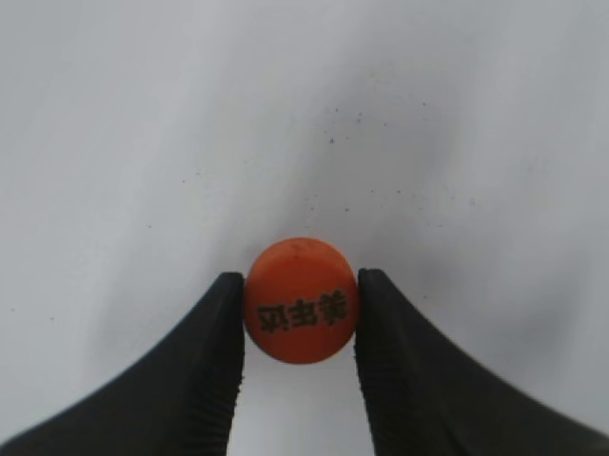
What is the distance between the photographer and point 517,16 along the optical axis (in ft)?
0.47

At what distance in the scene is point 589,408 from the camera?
14.5 cm

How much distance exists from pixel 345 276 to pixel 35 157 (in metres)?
0.10

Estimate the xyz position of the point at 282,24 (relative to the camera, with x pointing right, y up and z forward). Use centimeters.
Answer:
(-0.7, 5.7, 14.2)

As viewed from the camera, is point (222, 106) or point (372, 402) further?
point (222, 106)

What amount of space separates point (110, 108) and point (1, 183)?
1.54 inches

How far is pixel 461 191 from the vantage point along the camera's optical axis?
0.472ft

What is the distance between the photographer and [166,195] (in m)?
0.14

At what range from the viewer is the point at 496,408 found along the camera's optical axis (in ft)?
0.21

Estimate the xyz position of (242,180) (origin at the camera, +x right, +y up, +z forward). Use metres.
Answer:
(-0.020, 0.009, 0.142)

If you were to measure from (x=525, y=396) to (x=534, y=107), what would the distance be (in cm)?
10.3

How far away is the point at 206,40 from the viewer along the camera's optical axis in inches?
5.58

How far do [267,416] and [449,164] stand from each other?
9.5cm

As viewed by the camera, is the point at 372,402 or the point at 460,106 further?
the point at 460,106

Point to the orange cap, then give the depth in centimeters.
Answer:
(300, 299), 10.9 centimeters

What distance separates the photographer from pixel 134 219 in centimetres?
14.1

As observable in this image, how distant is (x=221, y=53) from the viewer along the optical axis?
142mm
